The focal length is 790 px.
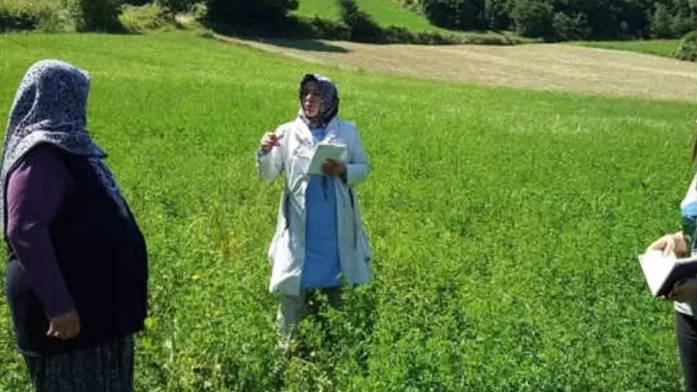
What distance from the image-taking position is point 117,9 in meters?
49.3

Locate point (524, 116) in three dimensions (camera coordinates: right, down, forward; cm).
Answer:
(539, -243, 2399)

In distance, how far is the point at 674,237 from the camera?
3.85 metres

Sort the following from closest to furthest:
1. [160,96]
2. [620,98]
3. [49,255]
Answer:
1. [49,255]
2. [160,96]
3. [620,98]

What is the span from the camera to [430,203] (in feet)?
34.3

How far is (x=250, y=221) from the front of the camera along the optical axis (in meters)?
9.13

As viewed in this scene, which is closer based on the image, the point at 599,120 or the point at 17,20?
the point at 599,120

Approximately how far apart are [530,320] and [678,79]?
160ft

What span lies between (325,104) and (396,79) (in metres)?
33.8

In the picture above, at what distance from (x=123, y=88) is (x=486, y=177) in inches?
561

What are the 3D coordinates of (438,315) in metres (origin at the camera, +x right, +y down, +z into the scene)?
(0.65, 0.87, 5.73)

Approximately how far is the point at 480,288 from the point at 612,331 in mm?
1683

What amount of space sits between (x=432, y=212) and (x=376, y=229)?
1008mm

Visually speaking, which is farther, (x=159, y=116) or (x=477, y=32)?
(x=477, y=32)

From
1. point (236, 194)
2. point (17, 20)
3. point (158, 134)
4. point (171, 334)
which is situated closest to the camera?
point (171, 334)

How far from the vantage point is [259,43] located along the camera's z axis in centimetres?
5069

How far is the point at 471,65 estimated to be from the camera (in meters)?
49.9

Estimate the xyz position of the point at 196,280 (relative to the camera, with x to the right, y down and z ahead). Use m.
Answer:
(-1.11, 0.62, 5.95)

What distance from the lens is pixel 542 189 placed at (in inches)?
447

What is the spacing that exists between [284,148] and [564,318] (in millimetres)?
2353

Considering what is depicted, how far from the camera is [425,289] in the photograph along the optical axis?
21.6ft

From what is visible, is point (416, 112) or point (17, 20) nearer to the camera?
point (416, 112)

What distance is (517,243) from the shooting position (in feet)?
27.4
